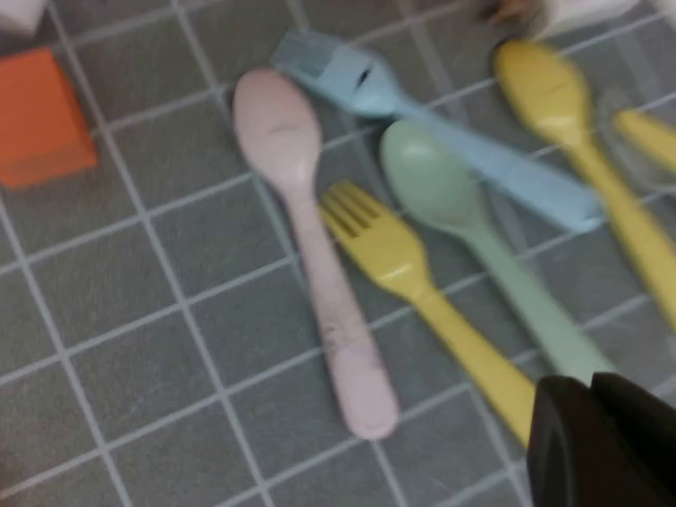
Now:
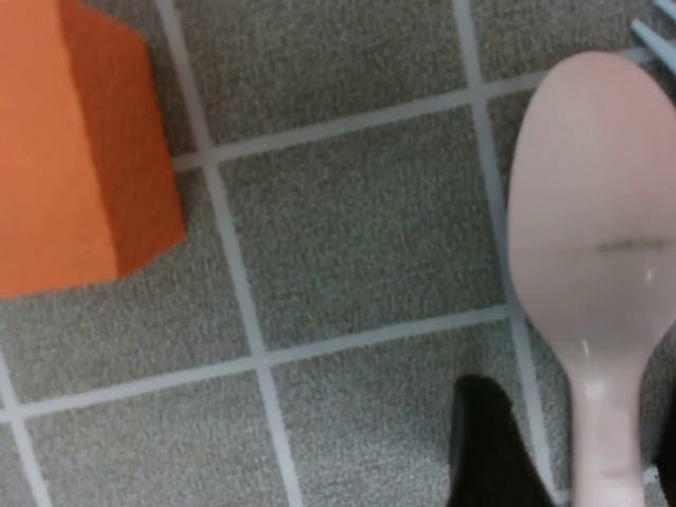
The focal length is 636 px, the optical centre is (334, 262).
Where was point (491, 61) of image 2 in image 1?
[220, 77]
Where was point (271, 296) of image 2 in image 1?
[144, 186]
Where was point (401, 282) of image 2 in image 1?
[202, 170]
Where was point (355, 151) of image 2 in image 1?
[170, 118]
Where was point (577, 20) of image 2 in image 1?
[250, 57]
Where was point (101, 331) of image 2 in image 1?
[64, 214]
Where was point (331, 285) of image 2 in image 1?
[170, 177]
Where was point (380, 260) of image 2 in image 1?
[190, 162]
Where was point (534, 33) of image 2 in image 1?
[234, 64]
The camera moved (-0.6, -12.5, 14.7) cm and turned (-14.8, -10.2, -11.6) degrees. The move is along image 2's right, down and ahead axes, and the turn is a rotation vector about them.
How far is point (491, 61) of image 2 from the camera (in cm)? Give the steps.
Same point in image 1: (220, 77)
Lens distortion: small
With the camera's turn undone = (220, 77) rotated by (14.8, 10.2, 11.6) degrees = (389, -127)
Shift in y = -127 − 61 = -188 px
Pixels from centre = -127 − 262 = -389 px
Depth = (focal length × move down − pixels from centre × move ahead) ÷ shift = (636 × (-12.5) − (-389) × 14.7) ÷ (-188) = (-7950 − (-5718.3)) ÷ (-188) = -2231.7 ÷ (-188) = 11.9 cm
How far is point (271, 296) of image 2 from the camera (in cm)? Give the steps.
Same point in image 1: (144, 186)
Lens distortion: small
With the camera's turn undone = (144, 186) rotated by (14.8, 10.2, 11.6) degrees = (290, -11)
Shift in y = -11 − 296 = -307 px
Pixels from centre = -11 − 262 = -273 px
Depth = (focal length × move down − pixels from centre × move ahead) ÷ shift = (636 × (-12.5) − (-273) × 14.7) ÷ (-307) = (-7950 − (-4013.1)) ÷ (-307) = -3936.9 ÷ (-307) = 12.8 cm
